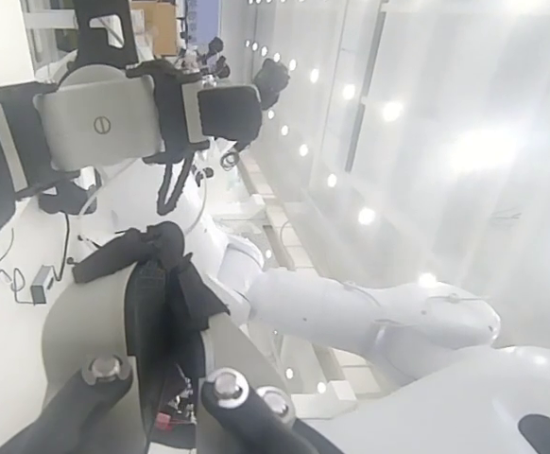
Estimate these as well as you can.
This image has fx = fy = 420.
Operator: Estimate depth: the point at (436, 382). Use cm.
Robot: 41.5
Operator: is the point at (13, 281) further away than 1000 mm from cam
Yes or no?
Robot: yes
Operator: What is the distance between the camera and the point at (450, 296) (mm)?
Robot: 568
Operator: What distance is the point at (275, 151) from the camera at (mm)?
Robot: 7098
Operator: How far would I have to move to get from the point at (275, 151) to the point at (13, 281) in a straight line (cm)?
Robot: 556.1
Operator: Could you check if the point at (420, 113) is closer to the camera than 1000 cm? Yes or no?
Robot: yes
